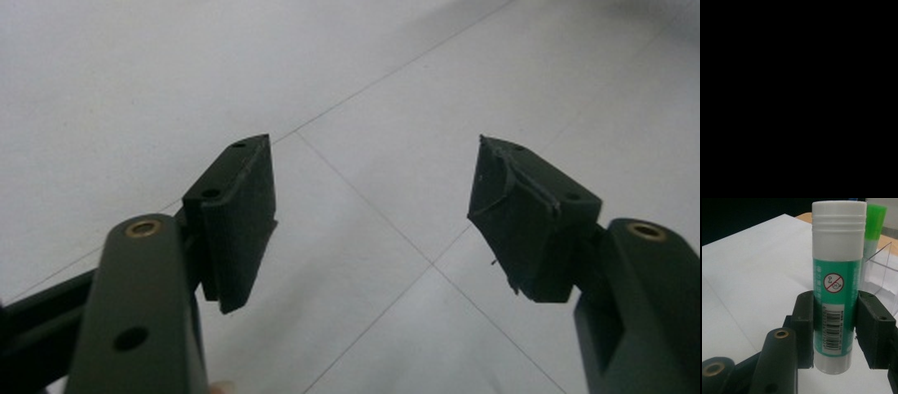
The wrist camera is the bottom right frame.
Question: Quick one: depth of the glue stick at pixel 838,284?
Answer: roughly 8.2 centimeters

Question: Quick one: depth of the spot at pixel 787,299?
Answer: roughly 29.0 centimeters

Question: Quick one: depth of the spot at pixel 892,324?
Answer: roughly 6.9 centimeters

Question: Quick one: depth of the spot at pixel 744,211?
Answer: roughly 113.4 centimeters

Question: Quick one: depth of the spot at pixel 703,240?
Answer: roughly 108.9 centimeters

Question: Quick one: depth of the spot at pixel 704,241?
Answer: roughly 109.8 centimeters

